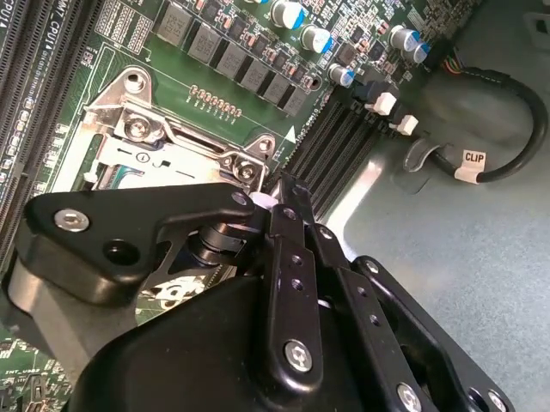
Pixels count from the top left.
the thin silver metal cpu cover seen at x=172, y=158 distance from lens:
12.2 centimeters.
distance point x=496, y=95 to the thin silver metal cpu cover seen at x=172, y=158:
13.3 centimeters.
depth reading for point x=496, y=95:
13.9 centimeters.
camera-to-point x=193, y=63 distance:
11.4 centimeters.
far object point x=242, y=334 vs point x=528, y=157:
Point x=528, y=157.
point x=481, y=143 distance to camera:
14.2 centimeters.
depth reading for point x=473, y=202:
14.2 centimeters.
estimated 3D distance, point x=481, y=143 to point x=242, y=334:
12.9 centimeters.
